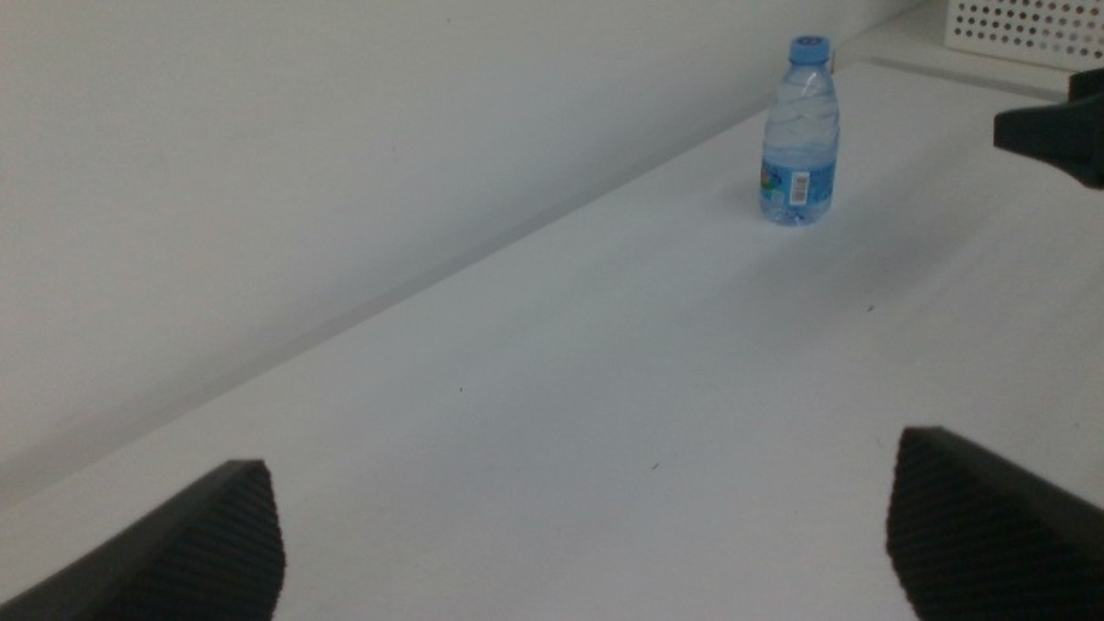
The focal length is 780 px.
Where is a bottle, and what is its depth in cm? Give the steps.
Position in the image: (802, 119)
Edge pixels: (794, 225), (809, 36)
Size in the image = √((809 − 794)² + (225 − 36)²) = 190 px
Actual size ≈ 16.5 cm
Depth = focal length × actual size / size in the image = 780 × 16.5 / 190 = 67.7 cm
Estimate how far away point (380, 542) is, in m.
0.506
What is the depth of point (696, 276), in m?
0.680
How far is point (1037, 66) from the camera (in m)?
0.952
